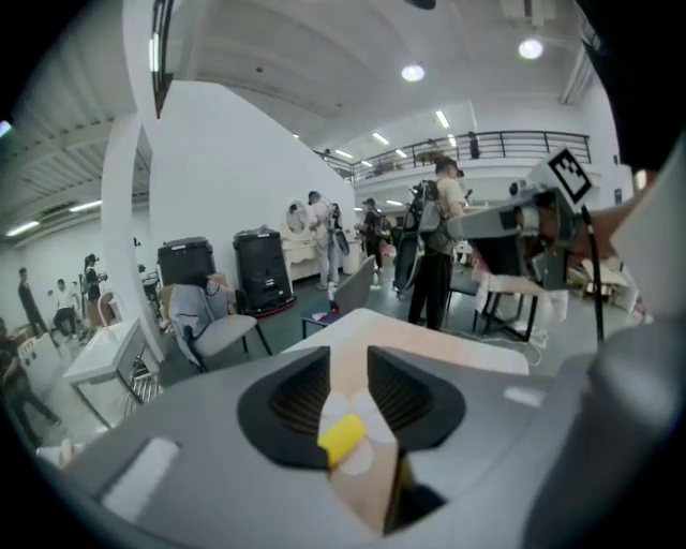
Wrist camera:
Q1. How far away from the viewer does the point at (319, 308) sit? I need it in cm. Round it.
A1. Estimated at 116 cm.

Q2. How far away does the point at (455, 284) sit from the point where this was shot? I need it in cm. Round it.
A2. It's roughly 146 cm from the lens.

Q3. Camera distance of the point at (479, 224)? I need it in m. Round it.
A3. About 0.14 m from the camera.

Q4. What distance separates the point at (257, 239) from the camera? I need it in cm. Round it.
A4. Close to 167 cm.

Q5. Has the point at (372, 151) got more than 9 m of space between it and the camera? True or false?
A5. false

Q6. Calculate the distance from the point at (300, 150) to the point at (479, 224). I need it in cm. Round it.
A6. Roughly 353 cm in a straight line.

